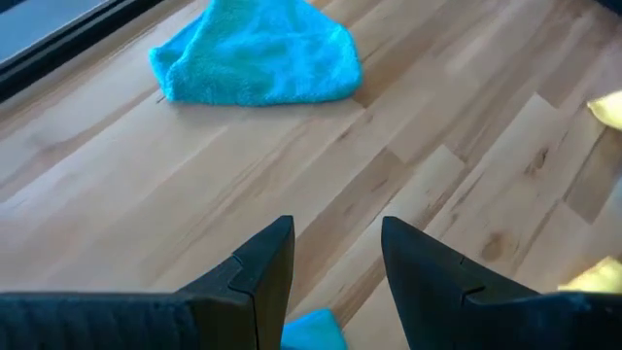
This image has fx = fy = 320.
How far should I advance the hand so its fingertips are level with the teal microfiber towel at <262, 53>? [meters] approx. 0.282 m
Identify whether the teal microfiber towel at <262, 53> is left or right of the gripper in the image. left
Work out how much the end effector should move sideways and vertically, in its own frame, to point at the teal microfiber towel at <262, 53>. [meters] left 0.068 m, up 0.066 m
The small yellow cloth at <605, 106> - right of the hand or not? yes
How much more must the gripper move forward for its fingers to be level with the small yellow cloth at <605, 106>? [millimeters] approx. 287 mm
